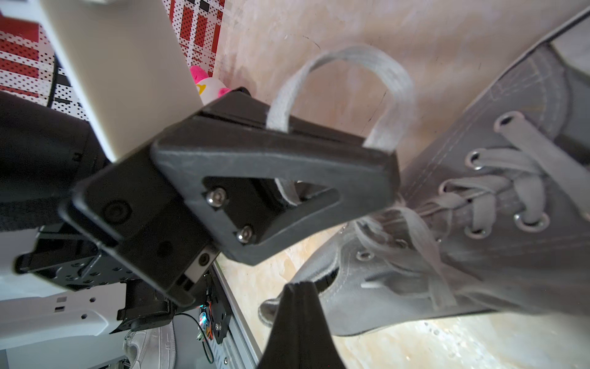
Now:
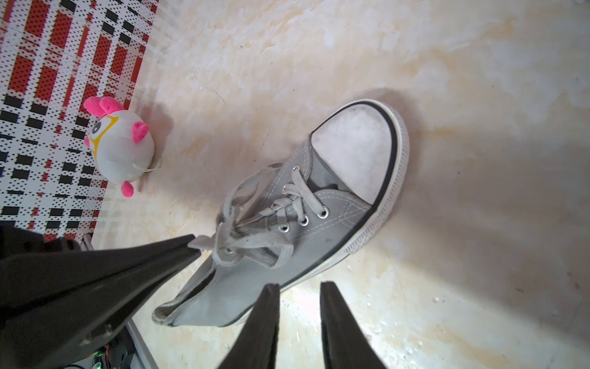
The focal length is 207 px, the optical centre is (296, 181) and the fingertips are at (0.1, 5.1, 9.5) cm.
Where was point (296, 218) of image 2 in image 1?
[514, 216]
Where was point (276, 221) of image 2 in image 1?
[470, 219]
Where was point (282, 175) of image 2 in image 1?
[464, 135]
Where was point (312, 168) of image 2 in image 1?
[571, 114]
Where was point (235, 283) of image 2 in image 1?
[362, 302]
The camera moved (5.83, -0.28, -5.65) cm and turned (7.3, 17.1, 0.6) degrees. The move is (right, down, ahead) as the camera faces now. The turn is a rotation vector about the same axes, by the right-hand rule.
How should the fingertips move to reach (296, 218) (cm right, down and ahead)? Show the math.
Match in image 1: (514, 216)
Lens distortion: small
Without the rotation = (514, 216) rotated by (-7.3, -17.1, -0.6) degrees = (416, 232)
Parallax in x = 416 − 296 = 120 px
Pixels from centre = 416 − 296 = 120 px
Depth = (focal length × move right − pixels from centre × move ahead) / parallax = (207 × 5.83 − 120 × (-5.65)) / 120 = (1206.81 − (-678)) / 120 = 1884.81 / 120 = 15.7 cm
Right of the camera ≈ 0.0 cm
Down from the camera ≈ 2.6 cm
From the fingertips = (right, down, depth) − fingertips = (0.0, 2.6, 15.7) − (0.1, 5.1, 9.5) = (-0.1, -2.5, 6.2) cm
Is that point where the fingertips would close? no
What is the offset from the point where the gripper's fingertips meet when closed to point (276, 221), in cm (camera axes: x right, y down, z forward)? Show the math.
Match in image 1: (470, 219)
Lens distortion: small
Without the rotation = (470, 219) rotated by (-7.3, -17.1, -0.6) degrees = (387, 237)
Parallax in x = 387 − 276 = 111 px
Pixels from centre = 387 − 296 = 91 px
Depth = (focal length × move right − pixels from centre × move ahead) / parallax = (207 × 5.83 − 91 × (-5.65)) / 111 = (1206.81 − (-514.15)) / 111 = 1720.96 / 111 = 15.5 cm
Right of the camera ≈ -1.5 cm
Down from the camera ≈ 2.8 cm
From the fingertips = (right, down, depth) − fingertips = (-1.5, 2.8, 15.5) − (0.1, 5.1, 9.5) = (-1.6, -2.3, 6.0) cm
Is that point where the fingertips would close? no
